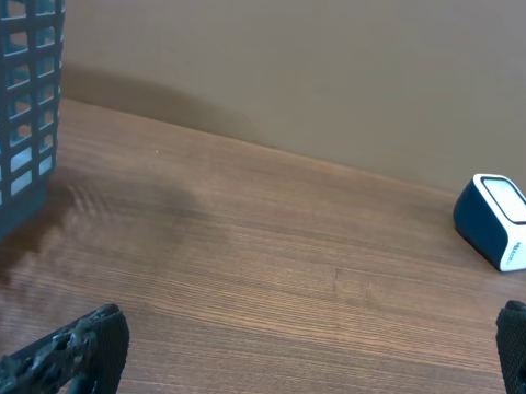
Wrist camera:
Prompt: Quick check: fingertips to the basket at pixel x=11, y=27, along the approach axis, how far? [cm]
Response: 18.4

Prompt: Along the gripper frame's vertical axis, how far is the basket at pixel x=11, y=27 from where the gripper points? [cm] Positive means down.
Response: -7.1

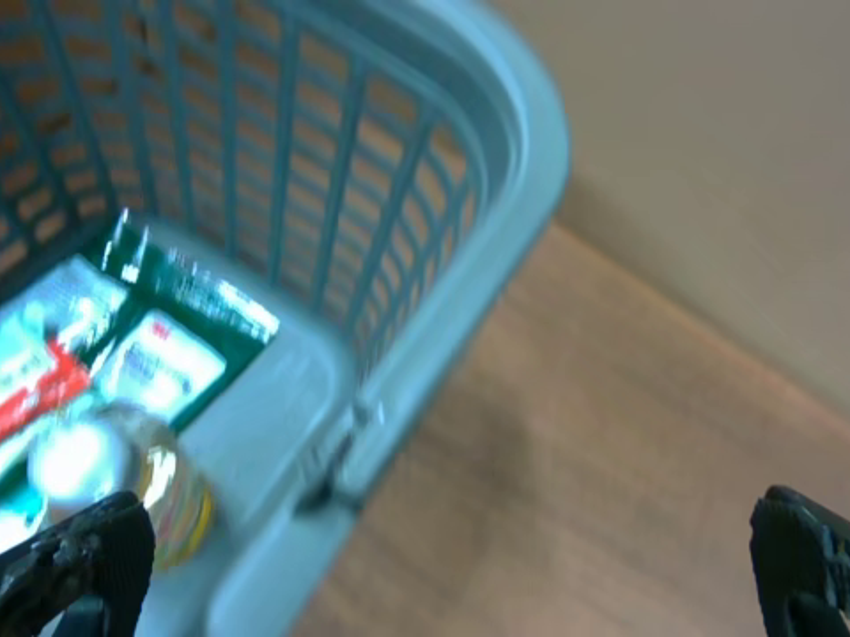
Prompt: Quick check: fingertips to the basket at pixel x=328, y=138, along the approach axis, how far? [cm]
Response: 21.3

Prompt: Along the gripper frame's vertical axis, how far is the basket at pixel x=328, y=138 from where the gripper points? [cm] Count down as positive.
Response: -3.0

